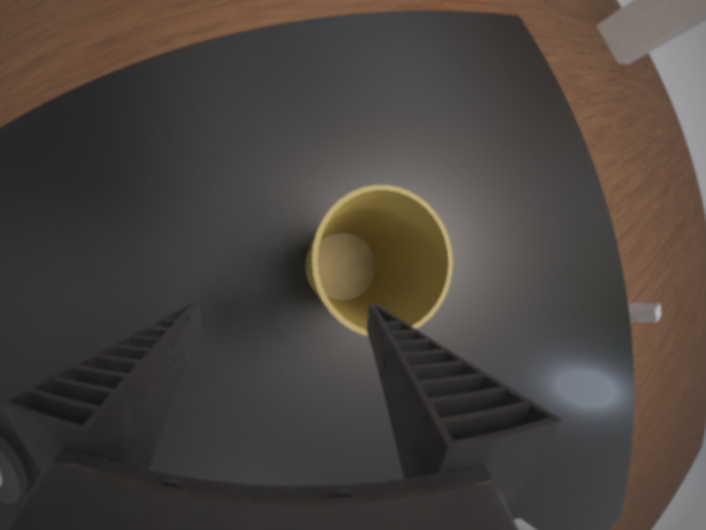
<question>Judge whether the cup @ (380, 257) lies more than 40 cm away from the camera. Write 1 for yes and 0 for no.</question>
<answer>0</answer>
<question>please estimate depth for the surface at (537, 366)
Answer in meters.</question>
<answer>Somewhere near 0.366 m.</answer>
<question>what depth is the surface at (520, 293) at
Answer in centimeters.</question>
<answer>Its depth is about 35.9 cm.</answer>
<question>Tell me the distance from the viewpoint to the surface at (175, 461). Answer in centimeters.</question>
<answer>Roughly 24.2 cm from the viewpoint.</answer>
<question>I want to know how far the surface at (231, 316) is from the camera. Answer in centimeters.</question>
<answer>Somewhere near 26.5 cm.</answer>
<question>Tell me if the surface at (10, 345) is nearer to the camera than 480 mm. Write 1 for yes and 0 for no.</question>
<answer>1</answer>
